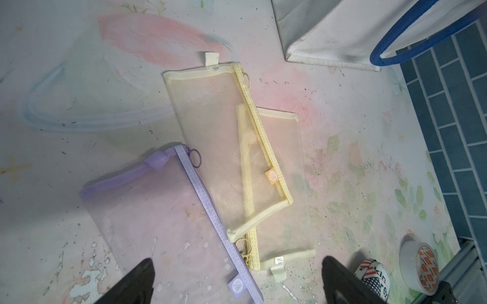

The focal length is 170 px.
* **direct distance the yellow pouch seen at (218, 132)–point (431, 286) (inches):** 21.0
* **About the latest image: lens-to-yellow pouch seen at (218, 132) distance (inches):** 9.8
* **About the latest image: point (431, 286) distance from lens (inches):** 14.1
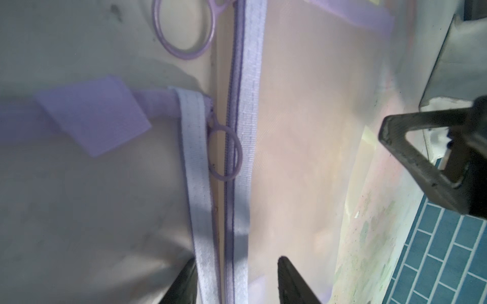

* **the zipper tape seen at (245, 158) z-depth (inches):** 3.5
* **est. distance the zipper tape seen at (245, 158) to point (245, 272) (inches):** 2.7
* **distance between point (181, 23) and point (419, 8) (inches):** 11.2
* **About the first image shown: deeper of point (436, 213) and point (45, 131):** point (436, 213)
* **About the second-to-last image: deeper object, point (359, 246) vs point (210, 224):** point (359, 246)
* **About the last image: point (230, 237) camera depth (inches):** 3.8
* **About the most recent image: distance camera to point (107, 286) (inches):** 3.0
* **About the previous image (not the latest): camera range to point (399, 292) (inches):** 13.5
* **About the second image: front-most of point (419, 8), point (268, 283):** point (268, 283)
